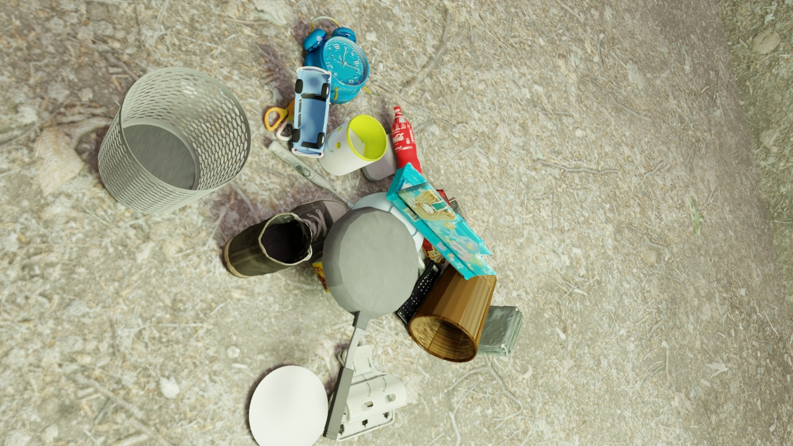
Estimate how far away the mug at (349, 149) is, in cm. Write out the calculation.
Edge pixels: (319, 162), (384, 129)
Actual span ≈ 12.8 cm
Apparent span = √((384 − 319)² + (162 − 129)²) = 73 px
Focal length ≈ 570 px
Distance from the camera = focal length × actual span / apparent span = 570 × 12.8 / 73 = 99.9 cm
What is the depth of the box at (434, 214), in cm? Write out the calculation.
Edge pixels: (396, 171), (496, 274)
Actual span ≈ 25.0 cm
Apparent span = √((496 − 396)² + (274 − 171)²) = 144 px
Distance from the camera = focal length × actual span / apparent span = 570 × 25.0 / 144 = 99.0 cm
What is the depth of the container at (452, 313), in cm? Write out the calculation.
Edge pixels: (457, 271), (433, 355)
Actual span ≈ 16.6 cm
Apparent span = √((457 − 433)² + (355 − 271)²) = 87 px
Distance from the camera = focal length × actual span / apparent span = 570 × 16.6 / 87 = 108.8 cm
